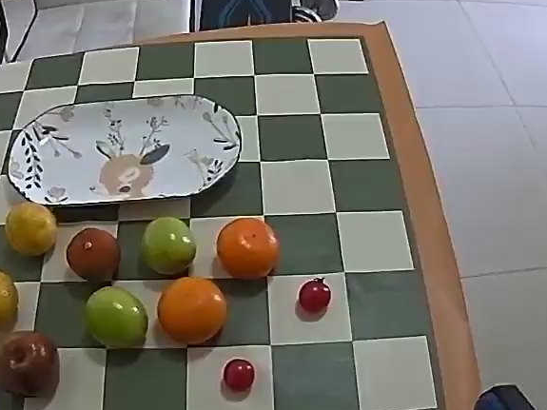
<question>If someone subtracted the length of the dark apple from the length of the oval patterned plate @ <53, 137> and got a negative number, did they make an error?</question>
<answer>yes</answer>
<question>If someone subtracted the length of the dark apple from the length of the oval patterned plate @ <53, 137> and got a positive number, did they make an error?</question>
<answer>no</answer>
